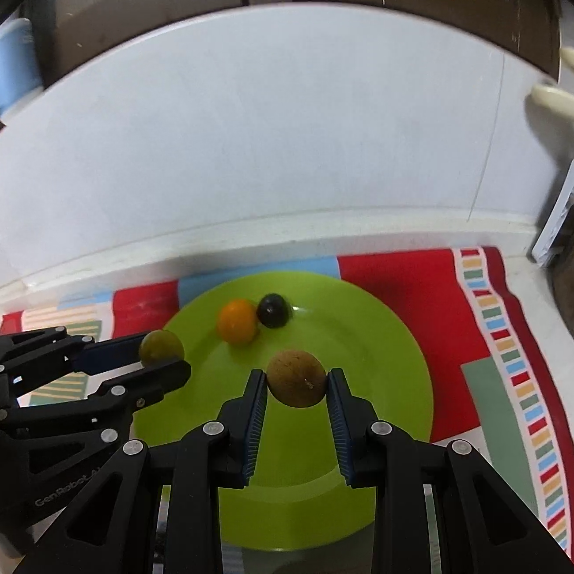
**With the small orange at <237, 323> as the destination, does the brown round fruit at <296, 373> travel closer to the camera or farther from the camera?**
farther

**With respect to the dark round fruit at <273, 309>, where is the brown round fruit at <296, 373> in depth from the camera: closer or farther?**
closer

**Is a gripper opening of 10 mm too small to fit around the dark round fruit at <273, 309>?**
Yes

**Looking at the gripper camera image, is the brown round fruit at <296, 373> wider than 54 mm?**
No

